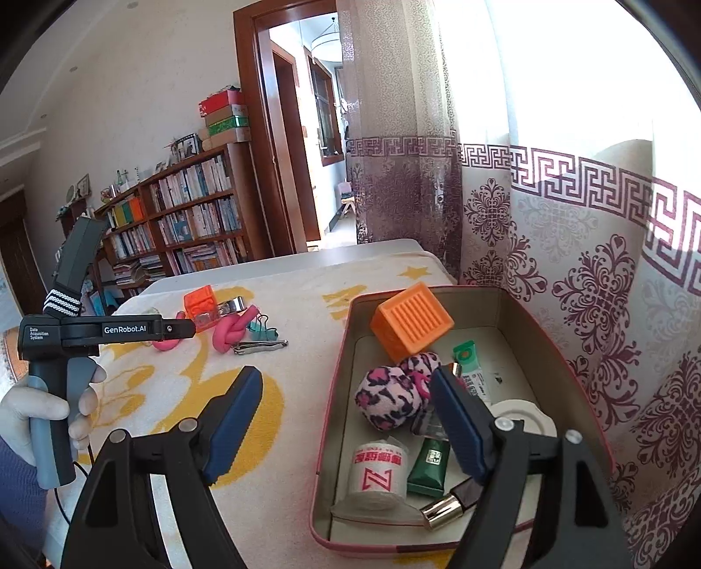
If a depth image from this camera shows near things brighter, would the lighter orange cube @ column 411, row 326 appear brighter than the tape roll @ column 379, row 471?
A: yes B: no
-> B
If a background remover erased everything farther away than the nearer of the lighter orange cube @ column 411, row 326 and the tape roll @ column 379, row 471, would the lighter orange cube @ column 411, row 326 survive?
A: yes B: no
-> B
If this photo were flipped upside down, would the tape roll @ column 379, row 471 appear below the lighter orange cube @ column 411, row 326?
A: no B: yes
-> A
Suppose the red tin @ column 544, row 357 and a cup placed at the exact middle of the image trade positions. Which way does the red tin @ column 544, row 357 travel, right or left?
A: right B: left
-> B
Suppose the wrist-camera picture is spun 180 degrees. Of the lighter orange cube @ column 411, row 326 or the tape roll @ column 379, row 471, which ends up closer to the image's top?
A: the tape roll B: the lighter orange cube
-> A
